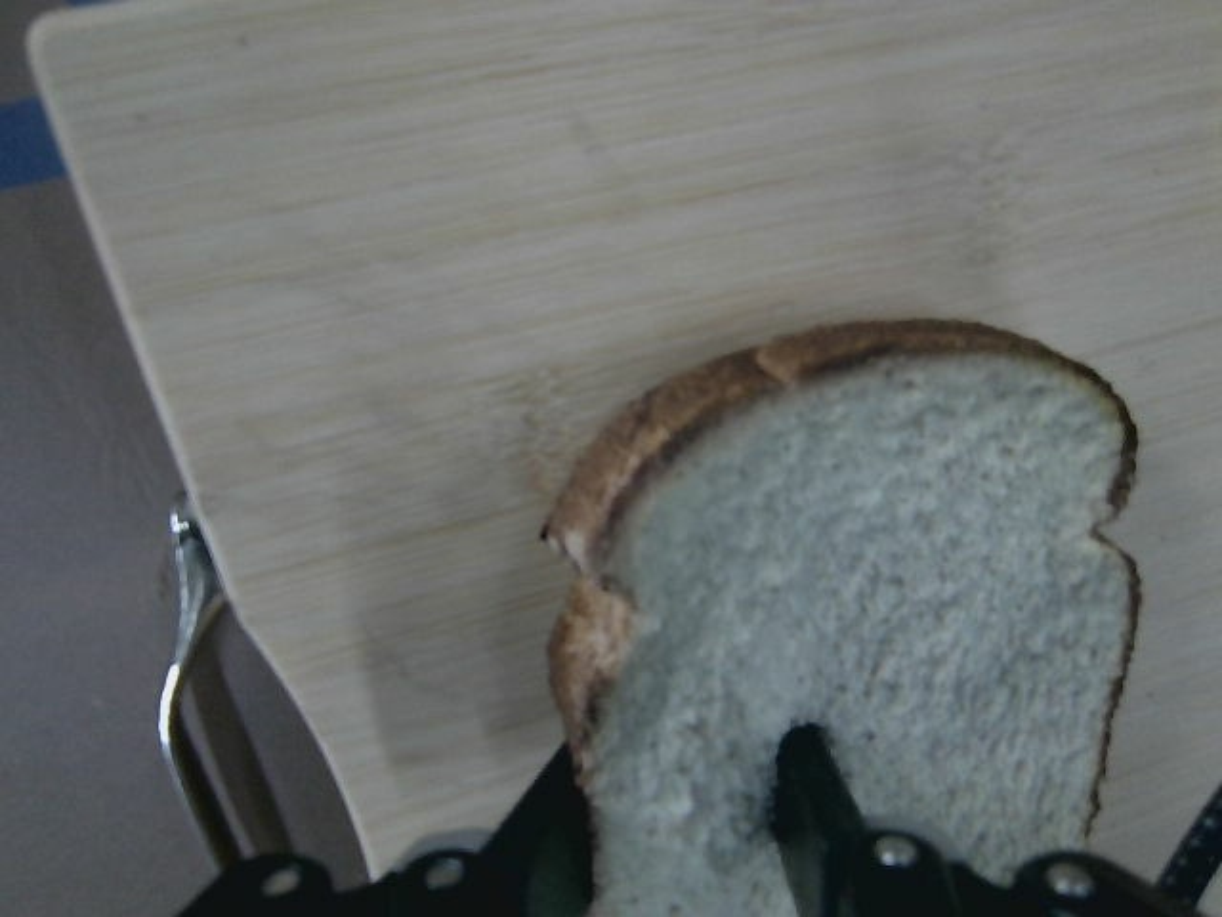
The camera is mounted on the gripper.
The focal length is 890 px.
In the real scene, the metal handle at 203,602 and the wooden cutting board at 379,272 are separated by 5.8 centimetres, point to point.
